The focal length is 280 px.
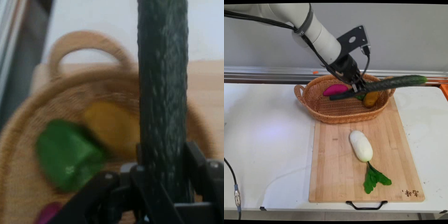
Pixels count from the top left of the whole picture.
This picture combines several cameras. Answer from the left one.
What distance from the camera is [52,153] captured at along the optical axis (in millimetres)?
367

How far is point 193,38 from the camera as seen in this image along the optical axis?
42.9 cm

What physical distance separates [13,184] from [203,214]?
32.6cm

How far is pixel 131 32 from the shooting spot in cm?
45.2

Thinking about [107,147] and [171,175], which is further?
[107,147]

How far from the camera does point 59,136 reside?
1.208ft

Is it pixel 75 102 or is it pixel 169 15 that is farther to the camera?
pixel 75 102

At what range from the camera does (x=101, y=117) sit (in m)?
0.36

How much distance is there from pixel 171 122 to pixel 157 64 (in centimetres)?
3.5

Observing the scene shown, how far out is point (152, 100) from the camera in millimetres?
166

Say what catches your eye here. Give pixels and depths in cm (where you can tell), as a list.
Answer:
- green pepper (66, 154): 35.8 cm
- cucumber (163, 93): 16.4 cm
- basket (11, 154)

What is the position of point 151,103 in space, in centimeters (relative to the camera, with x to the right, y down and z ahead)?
(2.3, -0.5, 16.7)

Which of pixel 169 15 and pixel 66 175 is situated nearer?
pixel 169 15

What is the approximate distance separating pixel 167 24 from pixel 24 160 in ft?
0.98

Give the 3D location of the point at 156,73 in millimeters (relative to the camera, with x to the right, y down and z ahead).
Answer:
(26, -22, 164)

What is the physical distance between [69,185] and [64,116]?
9.4 cm

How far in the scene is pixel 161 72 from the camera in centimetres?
16.3

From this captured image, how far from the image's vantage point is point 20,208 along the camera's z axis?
0.38 meters
